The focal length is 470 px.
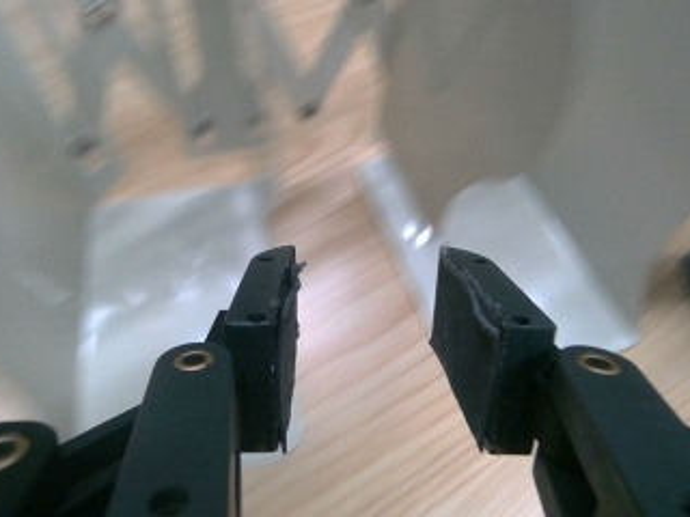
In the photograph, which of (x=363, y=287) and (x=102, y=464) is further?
(x=363, y=287)

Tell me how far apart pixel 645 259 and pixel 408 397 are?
14.4cm

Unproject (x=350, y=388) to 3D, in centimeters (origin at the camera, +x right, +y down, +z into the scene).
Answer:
(0.2, 5.4, 19.2)

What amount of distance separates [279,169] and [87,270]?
4.23 inches

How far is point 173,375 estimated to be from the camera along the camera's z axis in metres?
0.07

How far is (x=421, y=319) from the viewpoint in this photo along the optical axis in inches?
8.33

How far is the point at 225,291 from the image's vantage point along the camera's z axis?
0.685ft

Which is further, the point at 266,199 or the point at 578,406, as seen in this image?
the point at 266,199

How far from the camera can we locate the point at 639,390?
0.06 metres

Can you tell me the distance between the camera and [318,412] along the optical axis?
0.19 metres

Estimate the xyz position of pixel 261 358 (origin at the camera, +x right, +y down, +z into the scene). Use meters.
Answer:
(-0.013, 0.016, 0.074)

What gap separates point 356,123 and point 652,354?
7.35 inches

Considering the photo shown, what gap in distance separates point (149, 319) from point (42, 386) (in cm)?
4.8

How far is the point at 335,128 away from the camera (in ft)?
0.88

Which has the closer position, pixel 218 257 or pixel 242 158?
pixel 218 257

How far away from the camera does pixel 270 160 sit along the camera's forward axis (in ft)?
0.83

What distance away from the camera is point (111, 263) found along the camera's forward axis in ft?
0.69
